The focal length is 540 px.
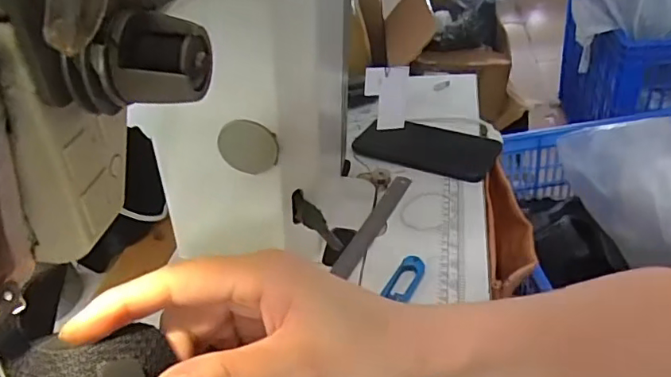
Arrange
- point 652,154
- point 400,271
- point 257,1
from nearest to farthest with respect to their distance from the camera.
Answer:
point 257,1
point 400,271
point 652,154

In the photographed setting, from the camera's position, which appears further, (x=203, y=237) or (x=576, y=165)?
(x=576, y=165)

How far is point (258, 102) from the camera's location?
381 millimetres

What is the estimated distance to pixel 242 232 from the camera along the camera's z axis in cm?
46.6

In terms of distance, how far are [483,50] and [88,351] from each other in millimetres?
1611

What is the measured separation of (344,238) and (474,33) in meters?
1.377

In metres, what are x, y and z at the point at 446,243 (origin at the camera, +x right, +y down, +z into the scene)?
(0.104, 0.052, 0.504)

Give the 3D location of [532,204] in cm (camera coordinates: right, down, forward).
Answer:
(36.7, 2.9, 100.4)

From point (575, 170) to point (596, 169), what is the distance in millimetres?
33

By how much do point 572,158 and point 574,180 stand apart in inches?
1.60

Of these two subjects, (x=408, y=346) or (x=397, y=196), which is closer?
(x=408, y=346)

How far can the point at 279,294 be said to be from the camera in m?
0.219

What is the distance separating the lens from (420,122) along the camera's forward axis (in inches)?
26.18

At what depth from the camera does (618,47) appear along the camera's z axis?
146.1 cm

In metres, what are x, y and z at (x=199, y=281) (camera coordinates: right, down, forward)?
(-0.055, 0.037, 0.217)

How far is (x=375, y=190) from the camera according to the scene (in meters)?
0.584

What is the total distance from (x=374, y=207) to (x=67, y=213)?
0.433 meters

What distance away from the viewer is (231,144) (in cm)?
40.2

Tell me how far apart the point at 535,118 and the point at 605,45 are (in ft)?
2.060

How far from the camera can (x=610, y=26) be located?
140.3 cm

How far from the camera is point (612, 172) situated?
903 mm

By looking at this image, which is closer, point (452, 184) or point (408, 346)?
point (408, 346)

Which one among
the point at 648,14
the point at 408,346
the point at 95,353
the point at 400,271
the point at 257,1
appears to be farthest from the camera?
the point at 648,14
